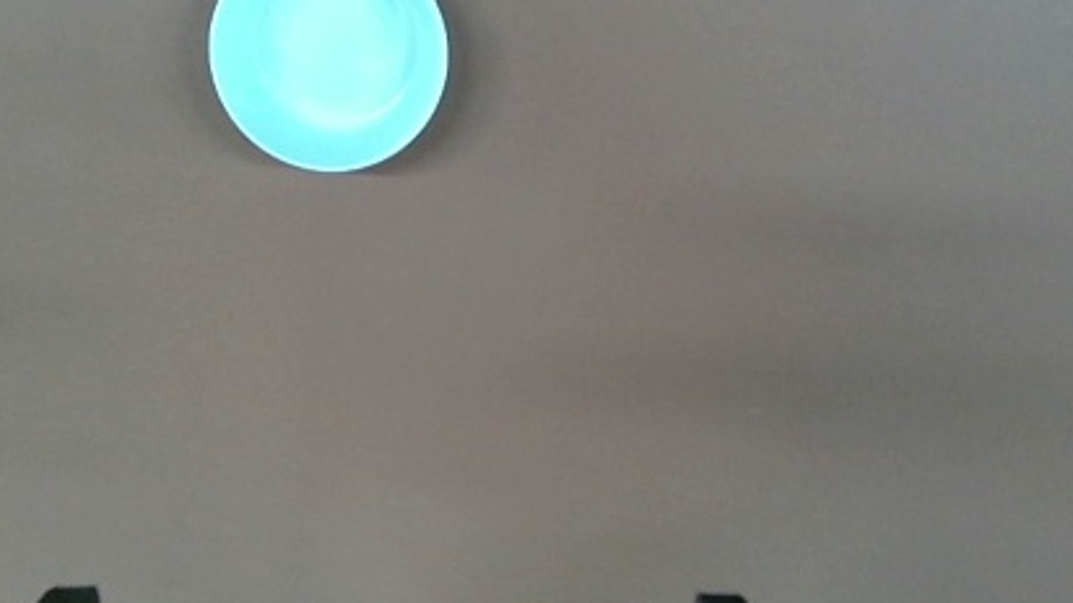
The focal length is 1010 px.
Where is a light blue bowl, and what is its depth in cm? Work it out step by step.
Position in the image: (326, 37)
Edges: (211, 51), (445, 51)
Size in the image = 445 − 211 = 234 px
Real size ≈ 12.0 cm
Depth = focal length × real size ÷ size in the image = 1010 × 12.0 ÷ 234 = 51.8 cm
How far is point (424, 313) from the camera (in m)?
0.593
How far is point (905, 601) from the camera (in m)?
0.654
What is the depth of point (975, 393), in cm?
61.1
